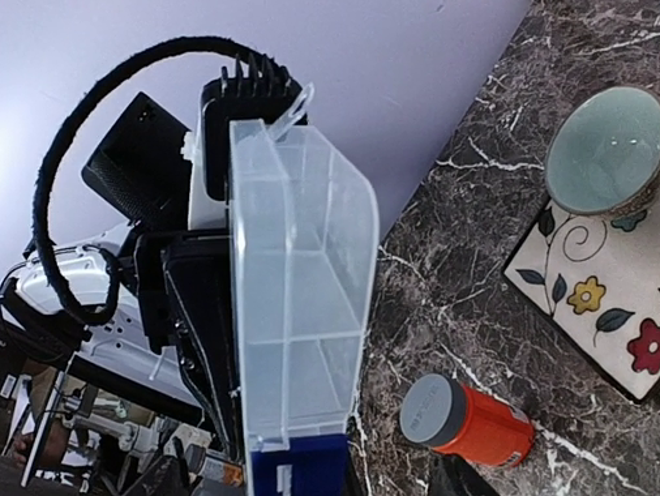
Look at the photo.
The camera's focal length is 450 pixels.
Depth estimate for the spot at pixel (45, 321), please. (in inches) Reply in plain English.
The camera sees the spot at pixel (45, 321) at a depth of 16.2 in.
Given 30 in, is the spot at pixel (154, 424) nearer the camera than that? Write 1 for yes and 0 for no.
0
I want the depth gap: how far behind the spot at pixel (213, 158) is the spot at pixel (459, 265)? (in inches) Reply in plain English.
Along the optical axis, the spot at pixel (459, 265) is offset behind the spot at pixel (213, 158) by 14.0 in.
How far is the spot at pixel (46, 431) from where the picture was taken? (in inches) Reply in plain English.
The z-distance from the camera to the spot at pixel (46, 431) is 31.3 in.
For this image, is the spot at pixel (286, 45) less than 40 in away from the camera? Write 1 for yes and 0 for no.
1
